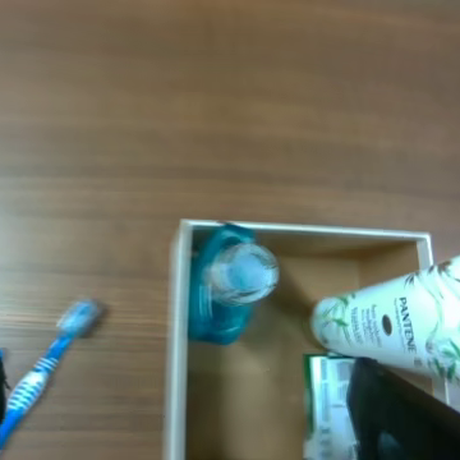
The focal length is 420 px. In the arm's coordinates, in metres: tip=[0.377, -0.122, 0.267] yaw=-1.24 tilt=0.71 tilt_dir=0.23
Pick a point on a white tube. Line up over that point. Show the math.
White tube: at (447, 321)
Where the gripper would land: (150, 348)
Gap right in the image: about 0.152 m
Gap up in the image: about 0.018 m
Image right, in the arm's axes = (cos(yaw), sin(yaw)) = (cos(-1.24), sin(-1.24)) = (0.325, -0.946)
Image up, in the arm's axes = (-sin(yaw), cos(yaw)) = (0.946, 0.325)
Move = gap right * image right + gap up * image up = 0.152 * (0.325, -0.946) + 0.018 * (0.946, 0.325) = (0.066, -0.138) m
Target = tip + move = (0.377, -0.122) + (0.066, -0.138) = (0.443, -0.260) m
Distance to move = sqrt(0.066^2 + (-0.138)^2) = 0.153 m
Lined up before moving (within 0.02 m)? 0.153 >= 0.02, so no
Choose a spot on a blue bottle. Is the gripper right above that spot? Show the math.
Blue bottle: at (234, 267)
Where the gripper would land: (150, 348)
Gap right in the image: about 0.038 m
Gap up in the image: about 0.044 m
Image right, in the arm's axes = (cos(yaw), sin(yaw)) = (cos(-1.24), sin(-1.24)) = (0.325, -0.946)
Image up, in the arm's axes = (-sin(yaw), cos(yaw)) = (0.946, 0.325)
Move = gap right * image right + gap up * image up = 0.038 * (0.325, -0.946) + 0.044 * (0.946, 0.325) = (0.054, -0.022) m
Target = tip + move = (0.377, -0.122) + (0.054, -0.022) = (0.431, -0.144) m
Distance to move = sqrt(0.054^2 + (-0.022)^2) = 0.058 m
Lined up (within 0.02 m)? 0.058 >= 0.02, so no
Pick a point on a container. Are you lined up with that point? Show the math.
Container: at (234, 391)
Where the gripper would land: (150, 348)
Gap right in the image: about 0.074 m
Gap up in the image: about -0.036 m
Image right, in the arm's axes = (cos(yaw), sin(yaw)) = (cos(-1.24), sin(-1.24)) = (0.325, -0.946)
Image up, in the arm's axes = (-sin(yaw), cos(yaw)) = (0.946, 0.325)
Move = gap right * image right + gap up * image up = 0.074 * (0.325, -0.946) + (-0.036) * (0.946, 0.325) = (-0.010, -0.082) m
Target = tip + move = (0.377, -0.122) + (-0.010, -0.082) = (0.367, -0.204) m
Distance to move = sqrt((-0.010)^2 + (-0.082)^2) = 0.083 m
Lined up (within 0.02 m)? 0.083 >= 0.02, so no
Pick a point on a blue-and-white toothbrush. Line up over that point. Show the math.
Blue-and-white toothbrush: at (78, 320)
Where the gripper would land: (150, 348)
Gap right in the image: about -0.063 m
Gap up in the image: about 0.024 m
Image right, in the arm's axes = (cos(yaw), sin(yaw)) = (cos(-1.24), sin(-1.24)) = (0.325, -0.946)
Image up, in the arm's axes = (-sin(yaw), cos(yaw)) = (0.946, 0.325)
Move = gap right * image right + gap up * image up = -0.063 * (0.325, -0.946) + 0.024 * (0.946, 0.325) = (0.002, 0.067) m
Target = tip + move = (0.377, -0.122) + (0.002, 0.067) = (0.379, -0.055) m
Distance to move = sqrt(0.002^2 + 0.067^2) = 0.067 m
Lined up before moving (within 0.02 m)? 0.067 >= 0.02, so no
